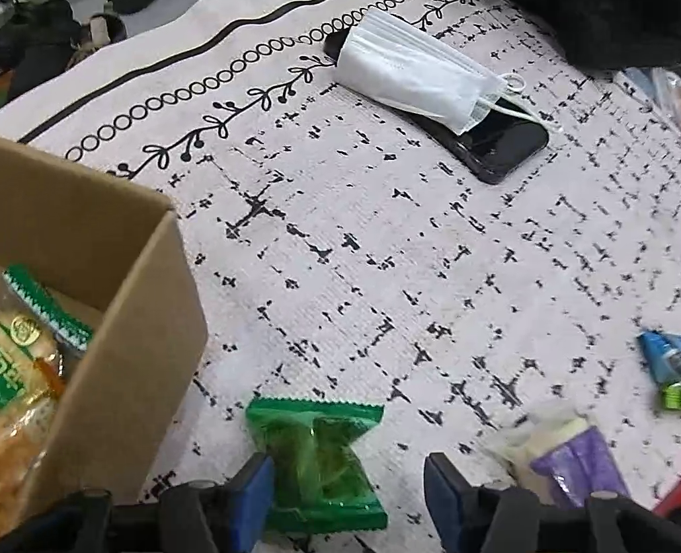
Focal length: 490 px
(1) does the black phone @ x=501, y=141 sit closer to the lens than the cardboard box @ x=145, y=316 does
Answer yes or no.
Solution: No.
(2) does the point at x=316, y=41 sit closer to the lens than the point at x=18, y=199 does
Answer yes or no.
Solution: No.
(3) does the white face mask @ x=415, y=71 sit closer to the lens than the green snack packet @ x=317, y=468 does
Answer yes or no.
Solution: No.
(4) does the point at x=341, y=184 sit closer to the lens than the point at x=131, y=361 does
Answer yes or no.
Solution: No.
